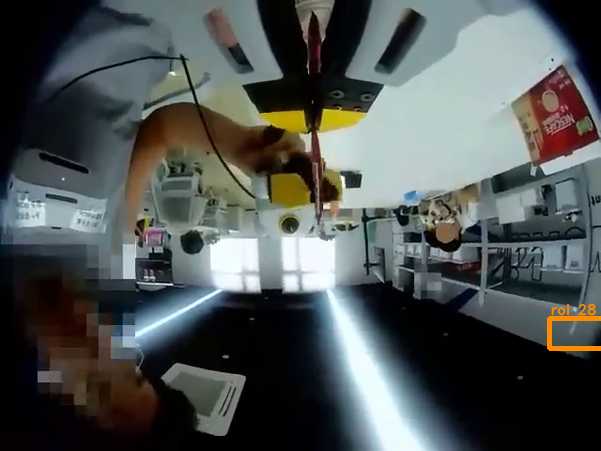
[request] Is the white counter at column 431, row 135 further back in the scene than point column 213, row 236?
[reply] No.
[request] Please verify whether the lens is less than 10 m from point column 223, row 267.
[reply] Yes.
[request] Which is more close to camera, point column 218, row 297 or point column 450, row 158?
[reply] Point column 450, row 158.
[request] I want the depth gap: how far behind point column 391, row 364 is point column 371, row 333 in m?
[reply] Around 0.92 m.
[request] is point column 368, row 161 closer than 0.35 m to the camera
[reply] No.
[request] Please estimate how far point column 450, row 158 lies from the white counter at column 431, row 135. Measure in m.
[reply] Around 0.25 m.
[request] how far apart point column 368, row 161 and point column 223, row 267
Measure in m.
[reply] Around 5.05 m.
